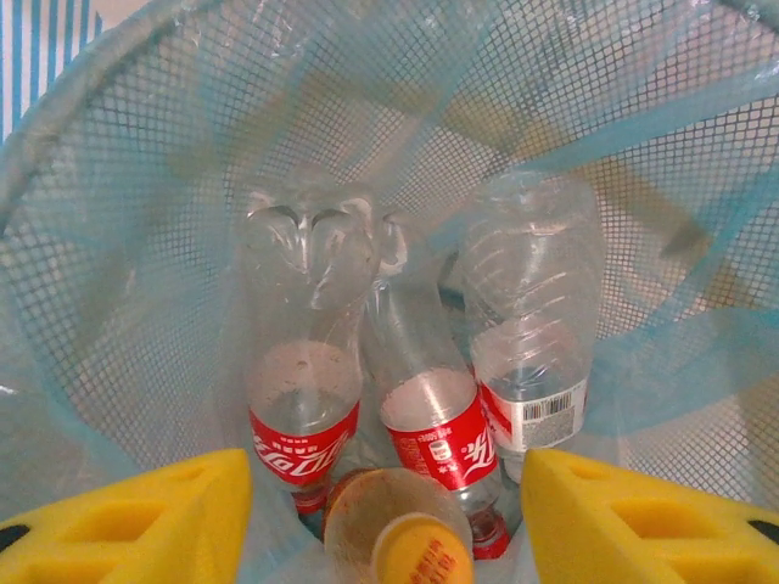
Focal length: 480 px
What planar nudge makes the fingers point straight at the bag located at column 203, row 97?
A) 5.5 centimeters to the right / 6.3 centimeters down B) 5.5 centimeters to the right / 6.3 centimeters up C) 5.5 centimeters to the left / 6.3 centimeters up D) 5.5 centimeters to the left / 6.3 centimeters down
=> C
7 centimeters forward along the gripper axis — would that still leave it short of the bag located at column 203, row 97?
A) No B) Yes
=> B
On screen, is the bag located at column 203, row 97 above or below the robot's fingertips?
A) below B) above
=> B
